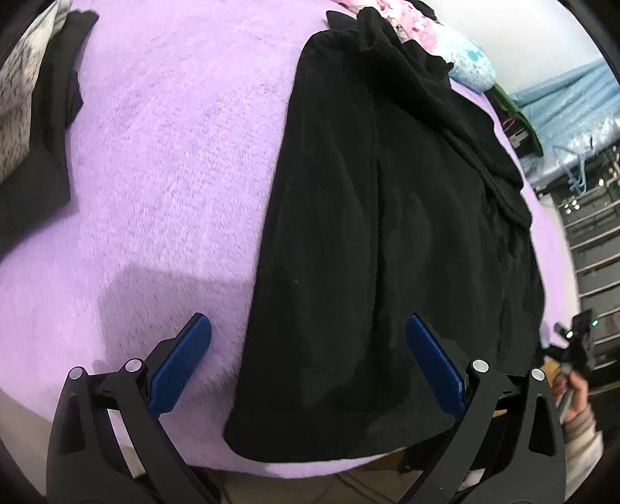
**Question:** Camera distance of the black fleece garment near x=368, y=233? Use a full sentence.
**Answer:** In this image, the depth of the black fleece garment near x=368, y=233 is roughly 0.139 meters.

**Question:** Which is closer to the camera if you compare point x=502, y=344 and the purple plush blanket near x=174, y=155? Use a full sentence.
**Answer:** Out of point x=502, y=344 and the purple plush blanket near x=174, y=155, closest to the camera is the purple plush blanket near x=174, y=155.

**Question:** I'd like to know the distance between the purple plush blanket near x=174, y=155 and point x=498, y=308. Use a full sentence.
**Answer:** The direct distance between the purple plush blanket near x=174, y=155 and point x=498, y=308 works out to 0.334 meters.

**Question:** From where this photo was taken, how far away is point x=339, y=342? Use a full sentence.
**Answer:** The camera sees point x=339, y=342 at a depth of 0.113 meters.

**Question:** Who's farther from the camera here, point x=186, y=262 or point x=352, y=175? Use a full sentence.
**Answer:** Comparing how far point x=186, y=262 and point x=352, y=175 are from the camera, the farther is point x=352, y=175.

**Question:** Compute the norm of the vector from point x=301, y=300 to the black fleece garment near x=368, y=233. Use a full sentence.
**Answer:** The straight-line distance between point x=301, y=300 and the black fleece garment near x=368, y=233 is 0.060 meters.

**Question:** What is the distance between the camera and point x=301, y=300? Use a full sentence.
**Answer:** The distance from the camera to point x=301, y=300 is 0.108 meters.

